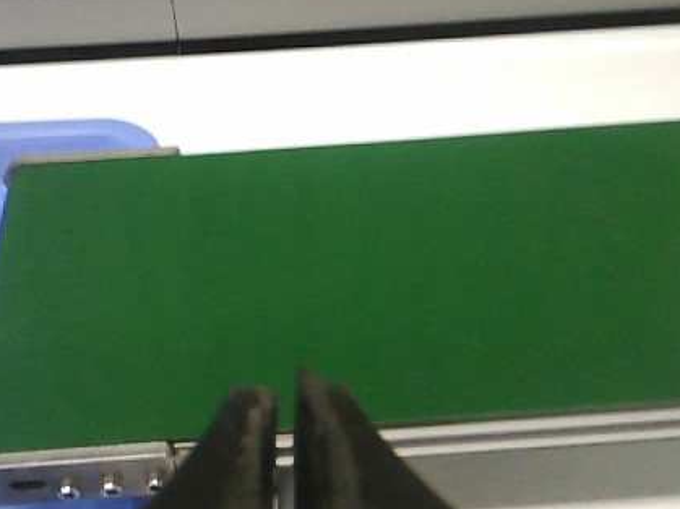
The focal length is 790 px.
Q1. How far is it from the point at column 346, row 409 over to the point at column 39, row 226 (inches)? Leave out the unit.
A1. 10.5

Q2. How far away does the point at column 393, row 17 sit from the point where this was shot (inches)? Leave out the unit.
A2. 21.5

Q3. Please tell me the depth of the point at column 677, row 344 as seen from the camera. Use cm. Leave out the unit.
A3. 29.6

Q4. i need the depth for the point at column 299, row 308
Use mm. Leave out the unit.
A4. 305

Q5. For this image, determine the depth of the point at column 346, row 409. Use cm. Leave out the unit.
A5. 10.2

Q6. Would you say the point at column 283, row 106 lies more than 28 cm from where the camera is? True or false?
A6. True.

